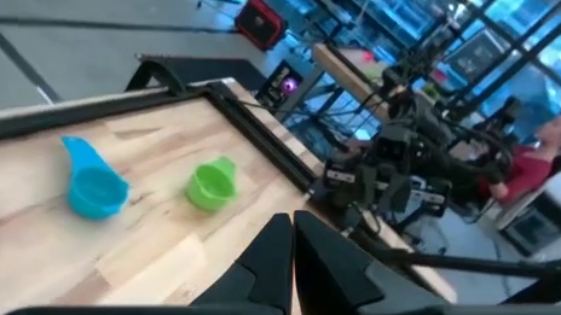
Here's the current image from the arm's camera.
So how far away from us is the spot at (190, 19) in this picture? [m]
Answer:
3.67 metres from the camera.
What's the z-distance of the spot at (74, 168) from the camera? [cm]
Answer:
That's 44 centimetres.
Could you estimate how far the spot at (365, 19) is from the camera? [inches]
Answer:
The depth is 160 inches.
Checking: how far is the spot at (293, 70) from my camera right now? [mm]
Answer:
Around 2877 millimetres.
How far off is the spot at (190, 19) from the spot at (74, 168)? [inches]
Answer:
Looks like 140 inches.
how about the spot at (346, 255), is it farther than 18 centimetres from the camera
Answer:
No.
